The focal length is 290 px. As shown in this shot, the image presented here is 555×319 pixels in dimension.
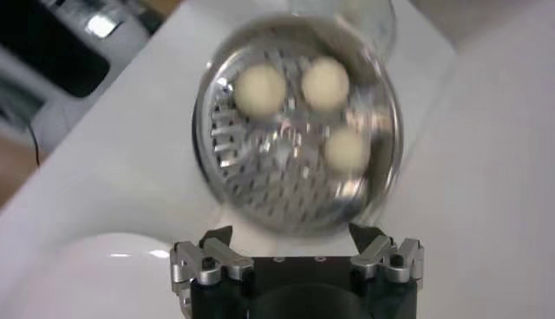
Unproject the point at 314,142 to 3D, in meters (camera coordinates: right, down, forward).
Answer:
(0.055, -0.035, 0.455)

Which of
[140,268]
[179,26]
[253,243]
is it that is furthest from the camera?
[179,26]

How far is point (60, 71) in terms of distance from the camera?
842 millimetres

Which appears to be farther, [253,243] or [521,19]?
[521,19]

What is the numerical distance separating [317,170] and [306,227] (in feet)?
0.311

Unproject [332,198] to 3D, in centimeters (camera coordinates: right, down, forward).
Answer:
(8.5, 5.3, 46.0)

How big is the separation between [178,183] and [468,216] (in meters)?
0.506

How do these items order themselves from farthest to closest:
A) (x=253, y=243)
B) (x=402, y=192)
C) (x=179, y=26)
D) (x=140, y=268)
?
(x=402, y=192) → (x=179, y=26) → (x=140, y=268) → (x=253, y=243)

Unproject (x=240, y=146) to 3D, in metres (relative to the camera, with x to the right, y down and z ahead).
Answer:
(-0.057, -0.026, 0.415)

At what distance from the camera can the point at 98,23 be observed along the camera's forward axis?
0.999m

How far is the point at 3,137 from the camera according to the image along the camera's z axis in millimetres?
868

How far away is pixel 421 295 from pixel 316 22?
44.8 cm

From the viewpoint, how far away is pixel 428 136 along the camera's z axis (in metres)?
0.688

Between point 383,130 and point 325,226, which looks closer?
point 325,226

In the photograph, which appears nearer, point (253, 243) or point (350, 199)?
point (253, 243)

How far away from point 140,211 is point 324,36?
1.367ft

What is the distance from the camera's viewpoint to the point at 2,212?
433 millimetres

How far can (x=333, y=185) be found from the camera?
0.462 meters

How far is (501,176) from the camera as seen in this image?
468mm

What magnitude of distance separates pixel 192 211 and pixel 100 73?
711mm

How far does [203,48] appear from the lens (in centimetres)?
55.8

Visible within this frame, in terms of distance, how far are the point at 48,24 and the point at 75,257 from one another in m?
0.661

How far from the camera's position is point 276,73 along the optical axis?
399mm
